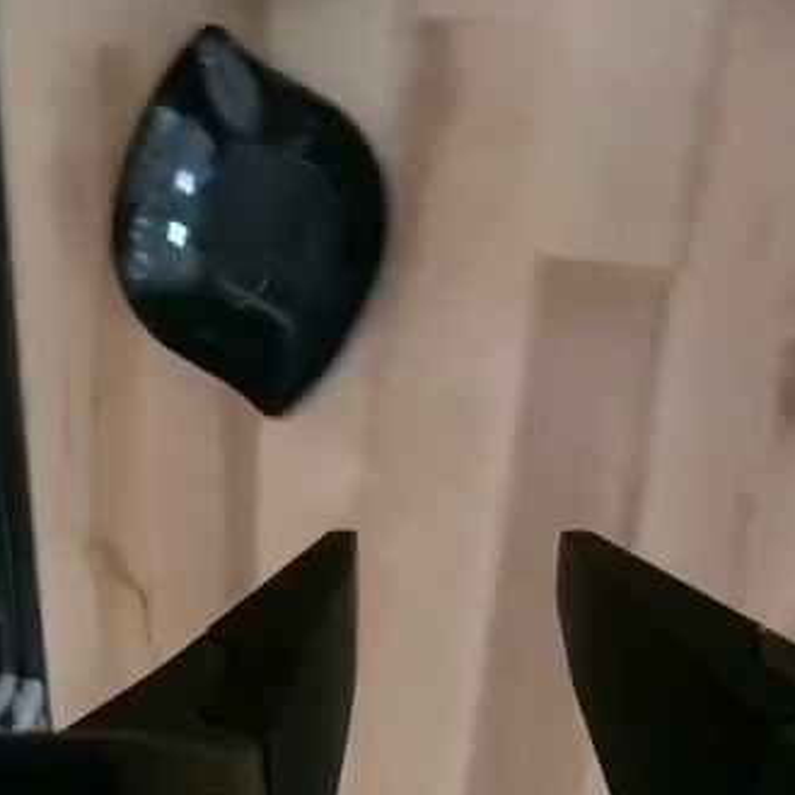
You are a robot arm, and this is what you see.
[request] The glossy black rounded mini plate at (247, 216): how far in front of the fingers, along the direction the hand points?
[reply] 0.133 metres
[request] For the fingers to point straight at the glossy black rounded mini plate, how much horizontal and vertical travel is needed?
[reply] 0.053 metres left, 0.033 metres up
